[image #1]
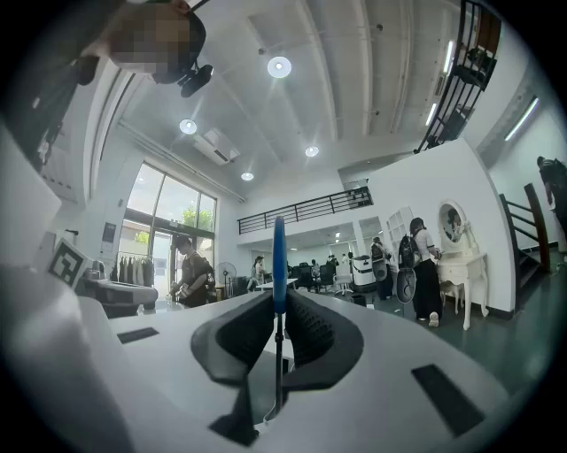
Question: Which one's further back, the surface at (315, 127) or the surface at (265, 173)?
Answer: the surface at (265, 173)

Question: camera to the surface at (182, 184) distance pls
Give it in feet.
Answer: around 13.9 feet

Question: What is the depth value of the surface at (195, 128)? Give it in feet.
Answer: around 9.6 feet

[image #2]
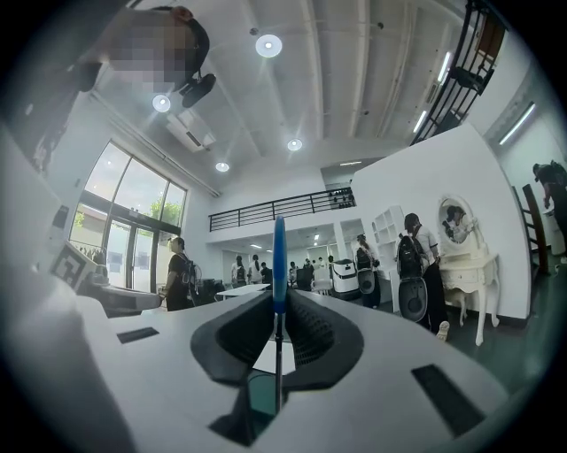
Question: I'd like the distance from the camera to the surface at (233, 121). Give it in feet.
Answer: around 12.8 feet

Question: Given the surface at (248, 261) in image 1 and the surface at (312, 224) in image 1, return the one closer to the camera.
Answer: the surface at (312, 224) in image 1

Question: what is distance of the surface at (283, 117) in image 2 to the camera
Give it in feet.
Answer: around 13.2 feet

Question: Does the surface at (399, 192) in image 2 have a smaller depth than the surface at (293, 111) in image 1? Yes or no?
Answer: yes

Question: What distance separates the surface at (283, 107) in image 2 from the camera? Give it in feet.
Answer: around 12.3 feet

